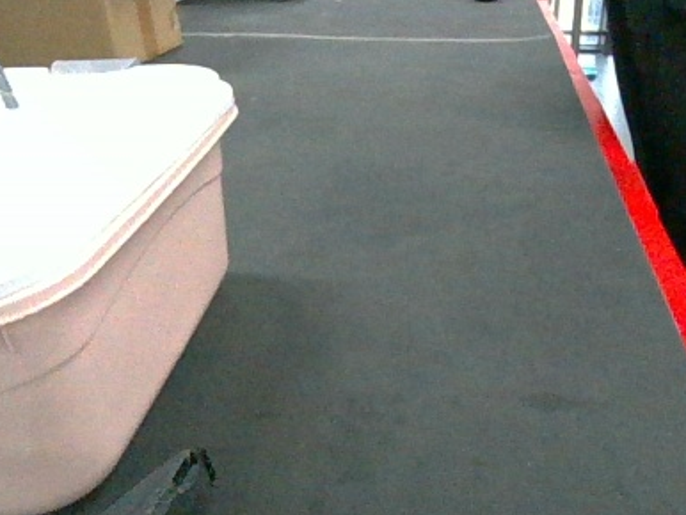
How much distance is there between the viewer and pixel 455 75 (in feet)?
3.90

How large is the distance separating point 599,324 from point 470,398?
13.6 cm

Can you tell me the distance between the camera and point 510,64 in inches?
48.92

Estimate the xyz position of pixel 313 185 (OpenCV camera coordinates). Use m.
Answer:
(-0.030, -0.077, 0.790)

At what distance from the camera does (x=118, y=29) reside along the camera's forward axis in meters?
1.23

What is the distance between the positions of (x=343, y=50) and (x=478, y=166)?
2.131ft

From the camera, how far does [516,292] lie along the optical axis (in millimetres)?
560

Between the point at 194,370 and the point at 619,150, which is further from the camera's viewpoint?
the point at 619,150

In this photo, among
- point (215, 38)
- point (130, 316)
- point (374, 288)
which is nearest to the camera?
point (130, 316)

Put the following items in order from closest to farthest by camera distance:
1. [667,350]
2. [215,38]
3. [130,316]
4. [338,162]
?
[130,316] < [667,350] < [338,162] < [215,38]

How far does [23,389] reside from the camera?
0.32m

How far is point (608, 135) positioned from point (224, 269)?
22.36 inches

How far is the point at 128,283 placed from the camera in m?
0.39

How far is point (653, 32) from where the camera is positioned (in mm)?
937

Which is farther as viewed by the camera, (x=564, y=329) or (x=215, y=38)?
(x=215, y=38)

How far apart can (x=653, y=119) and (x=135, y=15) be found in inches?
34.49

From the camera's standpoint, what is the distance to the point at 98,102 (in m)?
0.49

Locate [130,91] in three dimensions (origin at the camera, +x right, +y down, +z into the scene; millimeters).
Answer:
(-142, -112, 512)

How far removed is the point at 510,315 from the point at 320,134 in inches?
19.29

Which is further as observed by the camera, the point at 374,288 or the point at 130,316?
the point at 374,288

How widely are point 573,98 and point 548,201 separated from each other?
39.5 centimetres

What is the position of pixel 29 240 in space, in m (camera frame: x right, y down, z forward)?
(-0.126, -0.006, 0.306)

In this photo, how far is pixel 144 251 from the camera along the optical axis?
404 mm
